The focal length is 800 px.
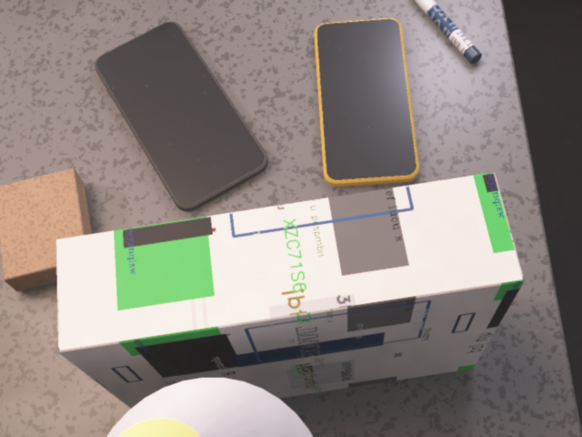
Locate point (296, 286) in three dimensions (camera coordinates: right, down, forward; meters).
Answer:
(0.003, 0.032, 0.376)

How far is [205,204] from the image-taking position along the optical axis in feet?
1.924

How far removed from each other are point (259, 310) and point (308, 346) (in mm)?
59

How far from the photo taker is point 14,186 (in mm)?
576

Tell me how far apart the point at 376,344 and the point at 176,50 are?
31.6 cm

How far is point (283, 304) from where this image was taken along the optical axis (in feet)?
1.222

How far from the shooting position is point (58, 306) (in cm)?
38.0

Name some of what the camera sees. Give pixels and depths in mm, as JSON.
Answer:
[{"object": "box", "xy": [39, 225], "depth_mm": 562}]

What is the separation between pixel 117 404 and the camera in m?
0.532

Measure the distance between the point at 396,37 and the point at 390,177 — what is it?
12.3cm

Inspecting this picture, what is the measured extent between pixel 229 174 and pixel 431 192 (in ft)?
0.749

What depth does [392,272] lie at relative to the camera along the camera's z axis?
1.231 feet

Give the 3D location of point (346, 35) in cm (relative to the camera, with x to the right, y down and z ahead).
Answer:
(4.3, -14.4, 63.1)

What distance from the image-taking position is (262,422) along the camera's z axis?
269 mm

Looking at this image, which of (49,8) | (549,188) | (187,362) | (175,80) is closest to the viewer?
(187,362)

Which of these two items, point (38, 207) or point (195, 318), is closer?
point (195, 318)

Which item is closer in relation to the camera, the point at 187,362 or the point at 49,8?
the point at 187,362

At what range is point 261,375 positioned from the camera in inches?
18.25
